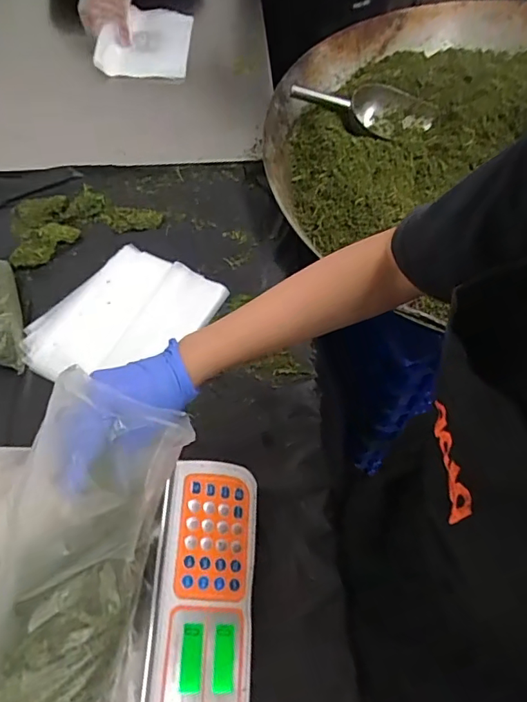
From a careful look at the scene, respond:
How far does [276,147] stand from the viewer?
2.864 ft

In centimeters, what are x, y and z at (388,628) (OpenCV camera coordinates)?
(12.0, 26.7, 49.1)

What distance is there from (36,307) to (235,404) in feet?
1.072

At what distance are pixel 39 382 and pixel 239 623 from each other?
1.332 ft

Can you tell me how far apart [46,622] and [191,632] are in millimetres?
151

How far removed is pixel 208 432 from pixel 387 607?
281 millimetres

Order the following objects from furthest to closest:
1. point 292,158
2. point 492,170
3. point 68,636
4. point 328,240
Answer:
1. point 292,158
2. point 328,240
3. point 68,636
4. point 492,170

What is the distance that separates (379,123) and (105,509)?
2.833 ft

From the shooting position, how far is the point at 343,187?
79.9 centimetres

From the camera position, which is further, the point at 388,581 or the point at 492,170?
the point at 388,581

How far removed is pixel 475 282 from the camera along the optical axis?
251 millimetres

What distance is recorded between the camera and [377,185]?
0.807m

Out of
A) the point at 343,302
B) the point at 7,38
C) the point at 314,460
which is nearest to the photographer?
the point at 343,302

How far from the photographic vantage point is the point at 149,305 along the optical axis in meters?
0.741

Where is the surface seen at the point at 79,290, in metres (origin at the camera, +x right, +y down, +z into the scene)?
(-0.272, -0.090, 0.756)

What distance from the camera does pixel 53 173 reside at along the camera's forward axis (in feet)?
2.826

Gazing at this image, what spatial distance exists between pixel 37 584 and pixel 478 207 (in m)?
0.412

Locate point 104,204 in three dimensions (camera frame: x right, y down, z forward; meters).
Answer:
(-0.262, -0.242, 0.842)

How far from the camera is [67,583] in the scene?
0.396 m

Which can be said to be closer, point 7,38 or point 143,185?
point 143,185

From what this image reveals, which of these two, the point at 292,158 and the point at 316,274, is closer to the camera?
the point at 316,274

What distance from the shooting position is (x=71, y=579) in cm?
39.7

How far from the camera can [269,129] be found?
87.5 centimetres
